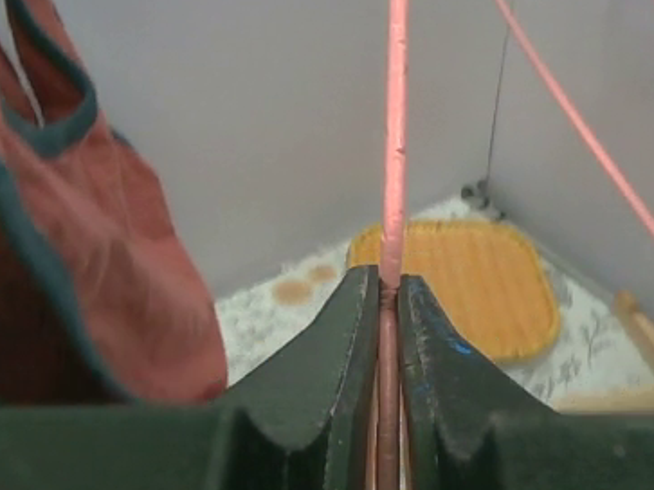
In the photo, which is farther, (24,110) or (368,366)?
(24,110)

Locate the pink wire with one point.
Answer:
(400, 36)

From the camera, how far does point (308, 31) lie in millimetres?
635

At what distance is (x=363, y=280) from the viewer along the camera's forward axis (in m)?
0.134

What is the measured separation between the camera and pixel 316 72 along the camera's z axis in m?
0.665

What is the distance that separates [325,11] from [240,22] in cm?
8.5

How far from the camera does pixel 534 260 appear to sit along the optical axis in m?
0.726

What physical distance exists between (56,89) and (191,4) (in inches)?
7.79

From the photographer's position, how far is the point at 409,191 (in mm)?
821

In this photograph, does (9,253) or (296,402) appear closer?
(296,402)

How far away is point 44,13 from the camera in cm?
40.8

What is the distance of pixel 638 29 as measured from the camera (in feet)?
2.018

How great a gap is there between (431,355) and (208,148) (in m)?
0.567

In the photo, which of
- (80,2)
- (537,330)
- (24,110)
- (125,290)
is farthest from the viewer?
(537,330)

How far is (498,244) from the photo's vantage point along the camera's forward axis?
751 mm

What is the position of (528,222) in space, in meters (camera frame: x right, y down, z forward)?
(0.246, -0.027, 0.841)

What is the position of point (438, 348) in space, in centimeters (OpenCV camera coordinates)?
(1.6, 1.4, 9.9)

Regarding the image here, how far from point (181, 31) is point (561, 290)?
0.447m
